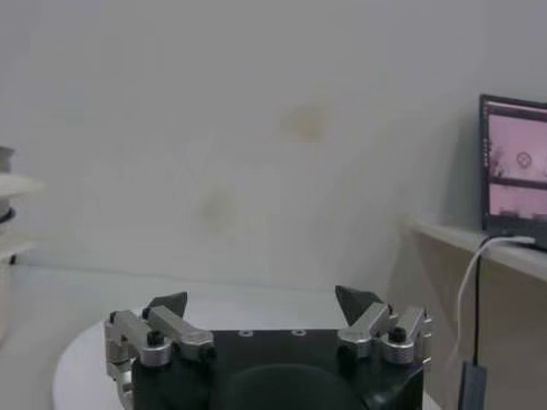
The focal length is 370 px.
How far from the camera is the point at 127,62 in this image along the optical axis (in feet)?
2.080

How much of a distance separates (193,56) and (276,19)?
6.47 inches

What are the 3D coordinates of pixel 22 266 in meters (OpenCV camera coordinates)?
(-0.456, 0.112, 0.629)

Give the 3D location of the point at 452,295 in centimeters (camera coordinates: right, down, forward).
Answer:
(37.7, 19.2, 79.6)

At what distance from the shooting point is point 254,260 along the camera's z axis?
0.711 meters

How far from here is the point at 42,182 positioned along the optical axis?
24.76 inches

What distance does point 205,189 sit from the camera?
0.677 m

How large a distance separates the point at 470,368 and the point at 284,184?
0.406m

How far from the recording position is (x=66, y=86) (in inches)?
24.80

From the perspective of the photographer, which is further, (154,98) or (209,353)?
(154,98)

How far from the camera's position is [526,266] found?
48.4cm

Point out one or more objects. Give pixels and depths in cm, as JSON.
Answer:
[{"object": "screen", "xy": [539, 176], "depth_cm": 71.7}]

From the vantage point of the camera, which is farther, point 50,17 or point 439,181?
point 439,181

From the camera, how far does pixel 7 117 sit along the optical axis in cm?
62.1

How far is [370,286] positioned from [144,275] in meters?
0.450

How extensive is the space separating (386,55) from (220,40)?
31.1 cm

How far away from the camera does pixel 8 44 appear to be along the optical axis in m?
0.613
